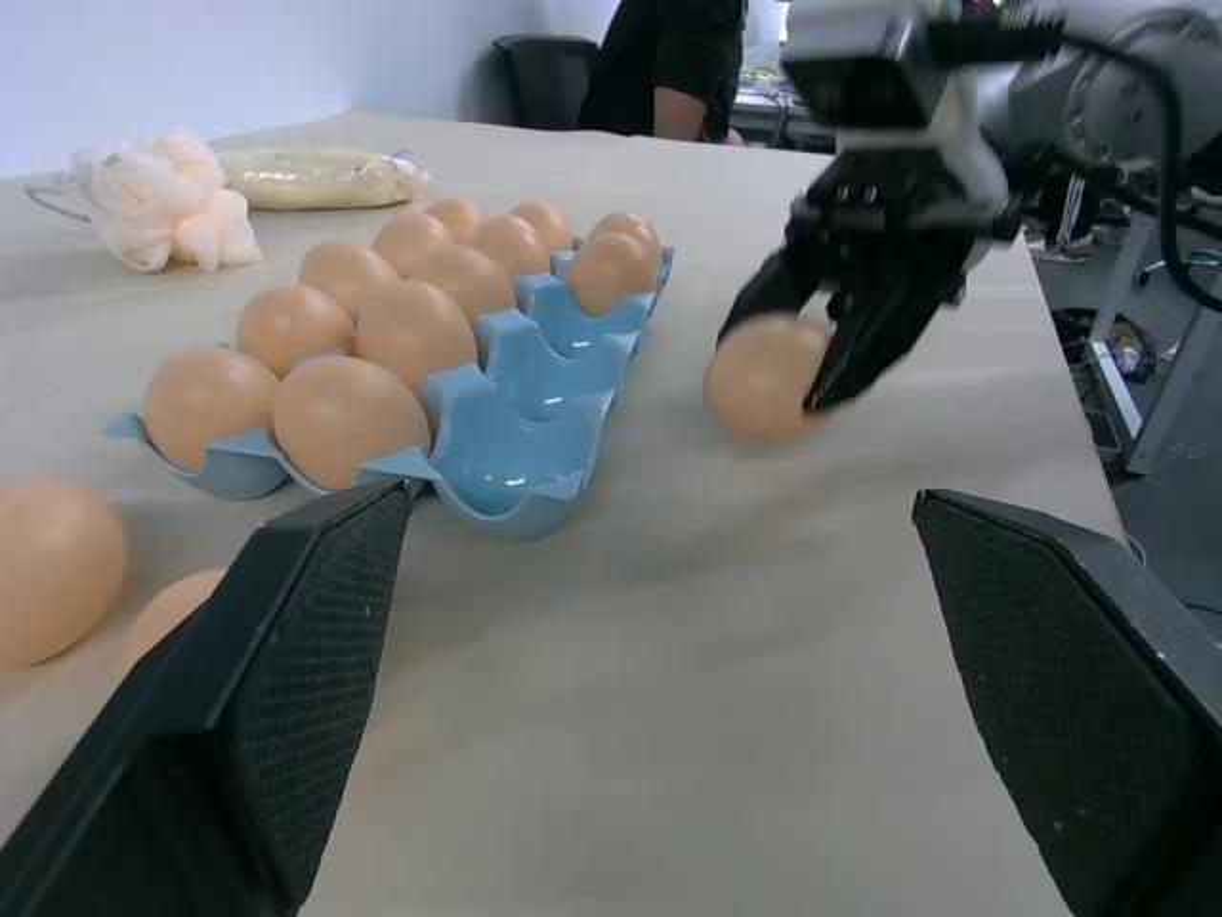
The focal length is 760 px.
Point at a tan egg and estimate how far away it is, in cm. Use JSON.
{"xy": [62, 533], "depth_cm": 17.3}
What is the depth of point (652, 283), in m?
0.345
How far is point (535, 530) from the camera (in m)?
0.213
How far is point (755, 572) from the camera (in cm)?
21.3
